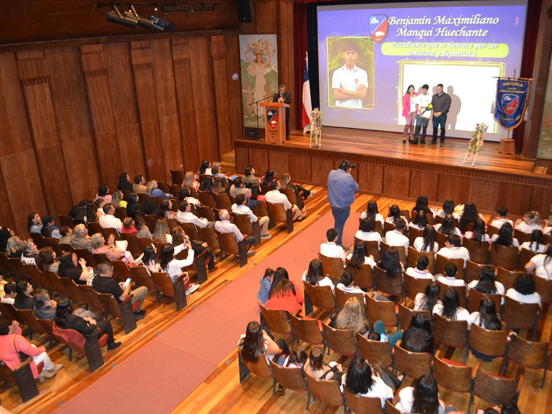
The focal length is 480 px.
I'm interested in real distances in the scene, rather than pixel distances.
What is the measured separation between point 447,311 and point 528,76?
7.24 m

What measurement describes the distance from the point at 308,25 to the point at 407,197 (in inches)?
217

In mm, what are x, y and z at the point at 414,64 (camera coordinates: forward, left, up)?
(11523, -3288, 3380)

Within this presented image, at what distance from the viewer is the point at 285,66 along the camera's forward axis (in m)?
12.8

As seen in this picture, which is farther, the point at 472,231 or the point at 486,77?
the point at 486,77

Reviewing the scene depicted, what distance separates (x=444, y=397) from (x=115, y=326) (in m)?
4.23

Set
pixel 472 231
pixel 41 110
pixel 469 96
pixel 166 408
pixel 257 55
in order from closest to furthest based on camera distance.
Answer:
pixel 166 408
pixel 472 231
pixel 41 110
pixel 469 96
pixel 257 55

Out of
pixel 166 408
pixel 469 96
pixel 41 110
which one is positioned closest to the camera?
pixel 166 408

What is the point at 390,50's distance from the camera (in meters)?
11.8

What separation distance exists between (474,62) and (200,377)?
9.04 metres

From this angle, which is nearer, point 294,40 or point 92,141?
point 92,141

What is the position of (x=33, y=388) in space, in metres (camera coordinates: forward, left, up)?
(5.23, 2.66, -1.99)

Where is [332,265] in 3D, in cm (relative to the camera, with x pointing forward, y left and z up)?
(664, -78, -81)

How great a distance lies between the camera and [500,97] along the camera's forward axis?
32.7 ft

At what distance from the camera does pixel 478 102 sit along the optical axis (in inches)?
431

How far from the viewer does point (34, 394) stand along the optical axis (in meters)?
5.27

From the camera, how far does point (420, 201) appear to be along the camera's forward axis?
7735 millimetres

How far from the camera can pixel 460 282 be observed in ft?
18.5

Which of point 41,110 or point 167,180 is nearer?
point 41,110

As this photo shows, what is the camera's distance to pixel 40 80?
9.09 m

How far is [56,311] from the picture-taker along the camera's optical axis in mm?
5409

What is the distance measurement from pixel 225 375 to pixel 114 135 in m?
6.96

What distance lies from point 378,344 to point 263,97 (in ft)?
31.8
